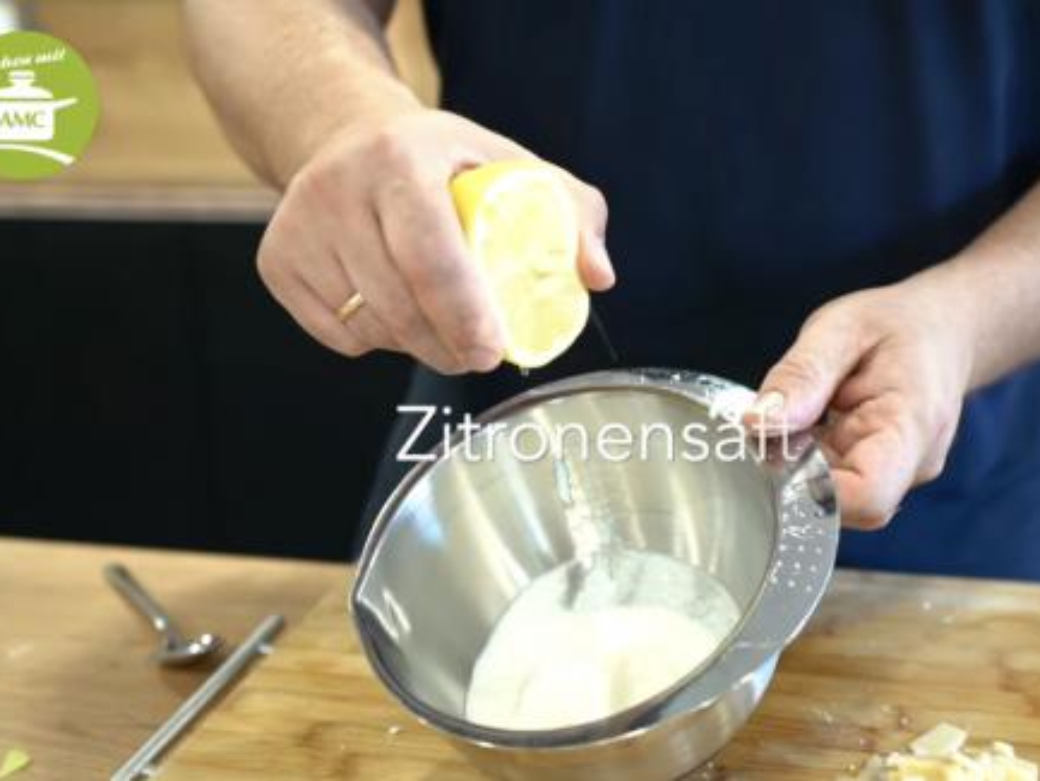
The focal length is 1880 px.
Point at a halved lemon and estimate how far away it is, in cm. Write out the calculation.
Location: (524, 255)
Edges: (500, 164), (553, 359)
Size in pixels = √((553 - 500)² + (359 - 164)²) = 202 px
True size ≈ 7.1 cm
Distance from the camera = focal length × true size / size in pixels = 1880 × 7.1 / 202 = 66.1 cm
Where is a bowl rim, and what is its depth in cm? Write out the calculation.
Location: (748, 633)
Edges: (368, 652), (834, 517)
Size in pixels = √((834 - 368)² + (652 - 517)²) = 485 px
True size ≈ 17.3 cm
Distance from the camera = focal length × true size / size in pixels = 1880 × 17.3 / 485 = 67.1 cm
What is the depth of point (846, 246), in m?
0.881
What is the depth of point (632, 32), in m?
0.849
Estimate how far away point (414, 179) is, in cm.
65.1
